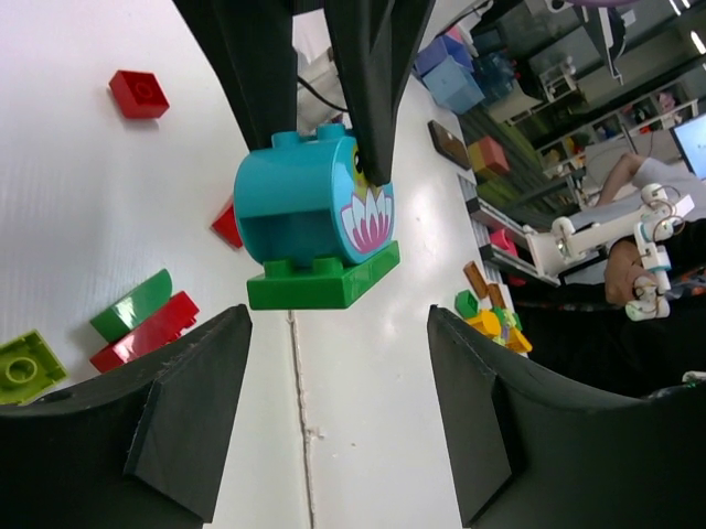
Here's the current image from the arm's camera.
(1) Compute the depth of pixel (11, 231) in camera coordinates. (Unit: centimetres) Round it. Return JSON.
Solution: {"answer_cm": 26}
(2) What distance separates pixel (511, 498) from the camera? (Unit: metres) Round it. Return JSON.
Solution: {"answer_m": 0.08}
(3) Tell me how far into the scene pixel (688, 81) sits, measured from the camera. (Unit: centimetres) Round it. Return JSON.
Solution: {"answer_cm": 432}
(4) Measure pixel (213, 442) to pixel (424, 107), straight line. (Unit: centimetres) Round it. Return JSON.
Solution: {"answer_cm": 90}
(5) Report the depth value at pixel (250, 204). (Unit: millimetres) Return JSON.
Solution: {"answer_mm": 124}
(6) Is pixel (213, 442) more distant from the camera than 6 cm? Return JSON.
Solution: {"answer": true}
